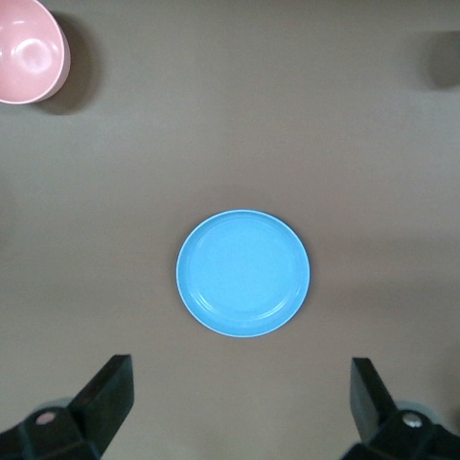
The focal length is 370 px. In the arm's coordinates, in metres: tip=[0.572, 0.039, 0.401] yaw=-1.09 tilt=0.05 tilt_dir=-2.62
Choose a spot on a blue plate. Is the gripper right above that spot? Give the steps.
Blue plate: pixel (242, 268)
Going straight down, the gripper lands at: (259, 228)
Gap right in the picture ≈ -0.026 m
Gap up in the picture ≈ -0.063 m
Picture right, in the arm's axes = (cos(yaw), sin(yaw)) = (cos(-1.09), sin(-1.09)) = (0.462, -0.887)
Picture up, in the arm's axes = (-sin(yaw), cos(yaw)) = (0.887, 0.462)
Move = gap right × picture right + gap up × picture up = -0.026 × (0.462, -0.887) + (-0.063) × (0.887, 0.462) = (-0.068, -0.006) m
Target = tip + move = (0.572, 0.039) + (-0.068, -0.006) = (0.504, 0.033) m
Distance to move = √((-0.068)² + (-0.006)²) = 0.068 m
Lined up (within 0.02 m)? 0.068 ≥ 0.02, so no
